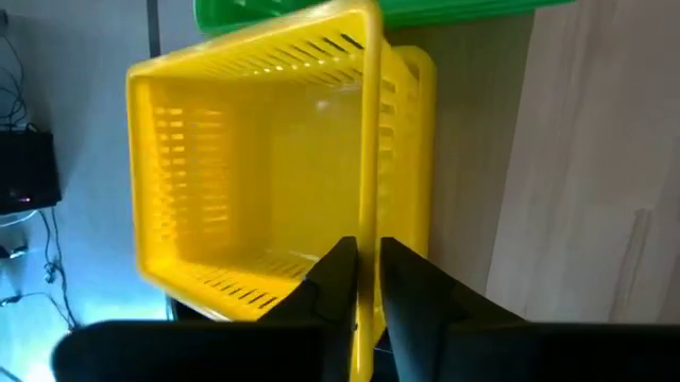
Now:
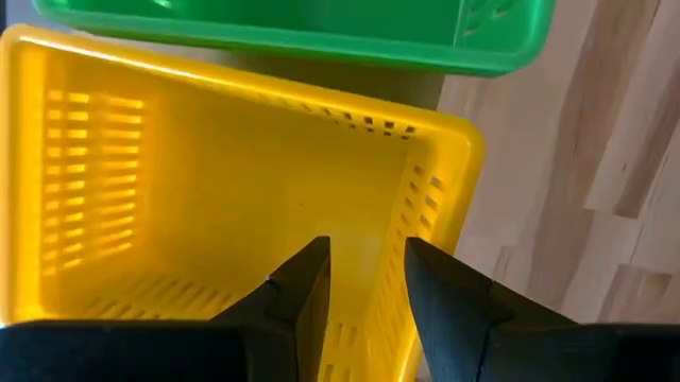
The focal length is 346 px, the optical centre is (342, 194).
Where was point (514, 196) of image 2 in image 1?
[646, 156]
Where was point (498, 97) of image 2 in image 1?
[613, 47]
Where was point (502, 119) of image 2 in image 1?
[620, 71]
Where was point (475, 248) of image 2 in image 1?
[600, 219]
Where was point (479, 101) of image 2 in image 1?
[589, 56]
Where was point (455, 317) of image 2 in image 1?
on the gripper
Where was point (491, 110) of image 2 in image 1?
[605, 64]
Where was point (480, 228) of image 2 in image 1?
[604, 196]
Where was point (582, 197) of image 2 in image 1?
out of view
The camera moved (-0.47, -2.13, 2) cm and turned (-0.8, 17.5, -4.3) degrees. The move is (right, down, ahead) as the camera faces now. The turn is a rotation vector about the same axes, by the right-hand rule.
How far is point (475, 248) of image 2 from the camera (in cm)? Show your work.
Match in image 1: (600, 219)
Lens distortion: small
With the camera's turn undone = (600, 219) rotated by (0.8, -17.5, 4.3) degrees = (461, 223)
Shift in y = 223 - 248 = -25 px
Pixels from centre = 223 - 194 = 29 px
Depth = (focal length * move down - pixels from centre * move ahead) / shift = (346 * (-2.13) - 29 * 2) / (-25) = (-736.98 - 58) / (-25) = -794.98 / (-25) = 31.8 cm
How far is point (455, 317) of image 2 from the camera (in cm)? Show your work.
Match in image 1: it moves with the camera, so can't triangulate
Estimated depth ~ 7.1 cm
